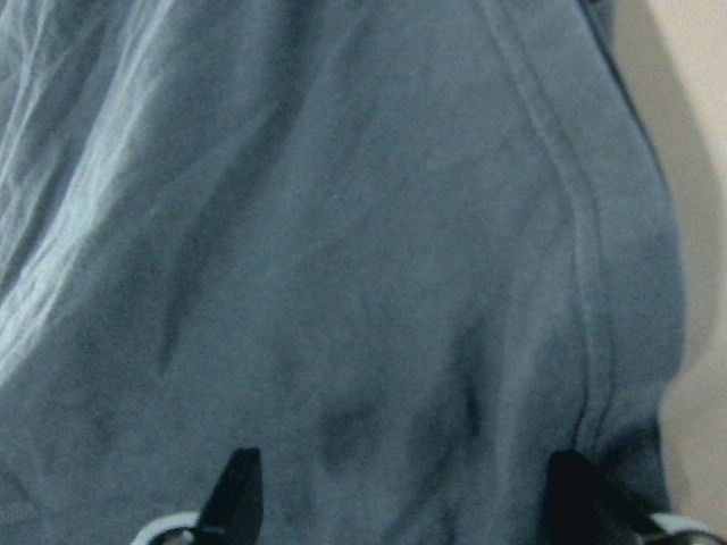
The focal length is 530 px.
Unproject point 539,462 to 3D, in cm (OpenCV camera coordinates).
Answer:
(4.9, 5.4, 14.7)

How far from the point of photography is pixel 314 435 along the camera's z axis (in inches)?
6.90

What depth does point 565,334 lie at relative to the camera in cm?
14.7

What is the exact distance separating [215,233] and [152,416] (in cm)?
7.5

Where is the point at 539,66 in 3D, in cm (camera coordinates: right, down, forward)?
(5.3, -6.2, 16.0)

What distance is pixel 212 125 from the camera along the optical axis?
0.641 ft

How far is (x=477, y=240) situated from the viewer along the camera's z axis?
0.166m

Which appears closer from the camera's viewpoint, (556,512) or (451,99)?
(556,512)

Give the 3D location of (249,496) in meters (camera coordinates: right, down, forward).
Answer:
(-0.027, 0.053, 0.122)

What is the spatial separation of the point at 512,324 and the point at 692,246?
0.054 metres

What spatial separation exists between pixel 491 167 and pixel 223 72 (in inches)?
4.12

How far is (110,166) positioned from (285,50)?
84 mm

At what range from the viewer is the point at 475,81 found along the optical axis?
166 mm

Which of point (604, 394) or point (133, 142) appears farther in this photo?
point (133, 142)

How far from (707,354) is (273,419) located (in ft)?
0.438

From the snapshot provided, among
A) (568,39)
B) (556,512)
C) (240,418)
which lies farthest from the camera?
(240,418)

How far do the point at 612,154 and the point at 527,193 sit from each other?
0.087 ft

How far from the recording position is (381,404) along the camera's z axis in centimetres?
16.6

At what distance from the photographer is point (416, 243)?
17.2 cm

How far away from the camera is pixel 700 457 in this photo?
143 mm

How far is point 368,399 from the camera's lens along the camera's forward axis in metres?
0.168

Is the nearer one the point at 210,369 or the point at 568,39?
the point at 568,39

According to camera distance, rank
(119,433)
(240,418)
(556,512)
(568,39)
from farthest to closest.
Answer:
(119,433) → (240,418) → (568,39) → (556,512)
